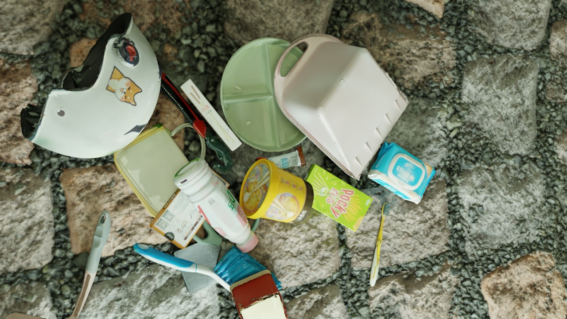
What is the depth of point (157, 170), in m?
0.779
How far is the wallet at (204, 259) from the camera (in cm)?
83.8
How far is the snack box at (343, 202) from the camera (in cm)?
89.0
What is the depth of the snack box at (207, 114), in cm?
80.6
